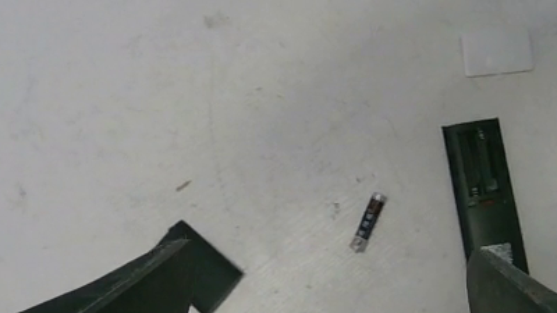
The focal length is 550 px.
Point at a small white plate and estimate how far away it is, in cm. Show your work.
Position in the image: (496, 54)
Endpoints: (462, 54), (531, 45)
Size in the image = √((531 - 462)² + (54 - 45)²) = 70 px
True size ≈ 5.0 cm
Distance = focal length · true size / size in the image = 550 · 5.0 / 70 = 39.3 cm
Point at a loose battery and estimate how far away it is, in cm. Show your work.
Position in the image: (366, 220)
Endpoints: (356, 250), (380, 194)
Size in the image = √((380 - 356)² + (250 - 194)²) = 61 px
True size ≈ 4.2 cm
Distance = focal length · true size / size in the image = 550 · 4.2 / 61 = 37.9 cm
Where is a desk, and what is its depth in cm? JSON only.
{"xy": [115, 23], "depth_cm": 42.4}
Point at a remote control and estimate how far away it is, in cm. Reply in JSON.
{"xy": [478, 191], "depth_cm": 37.0}
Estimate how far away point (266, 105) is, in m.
0.404
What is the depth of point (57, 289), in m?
0.393
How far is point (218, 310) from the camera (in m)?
0.382
